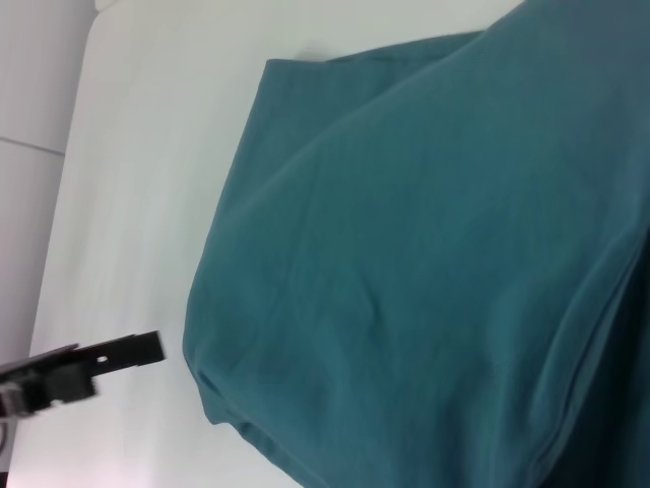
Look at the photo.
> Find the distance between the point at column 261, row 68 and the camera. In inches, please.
17.1
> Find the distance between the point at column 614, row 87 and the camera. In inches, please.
9.1
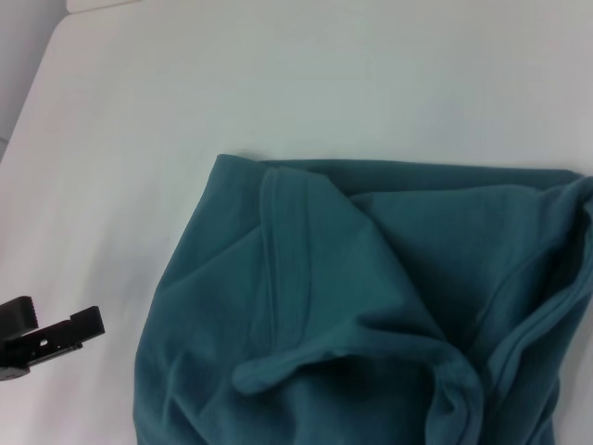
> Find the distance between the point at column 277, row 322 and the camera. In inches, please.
12.8
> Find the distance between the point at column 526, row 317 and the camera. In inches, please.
10.2
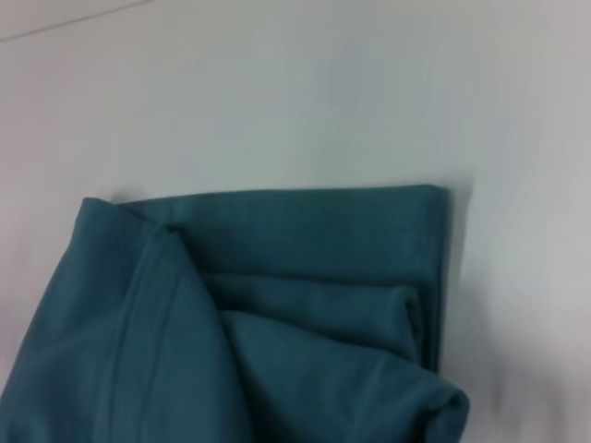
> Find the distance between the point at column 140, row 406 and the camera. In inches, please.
10.2
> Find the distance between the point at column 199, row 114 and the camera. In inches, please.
14.3
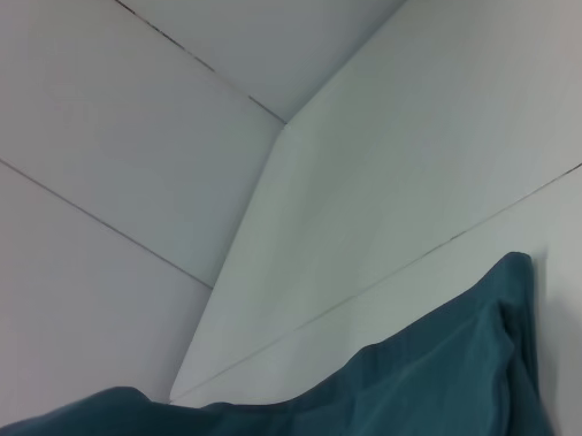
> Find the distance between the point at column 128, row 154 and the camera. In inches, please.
44.9
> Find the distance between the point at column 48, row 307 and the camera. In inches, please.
38.8
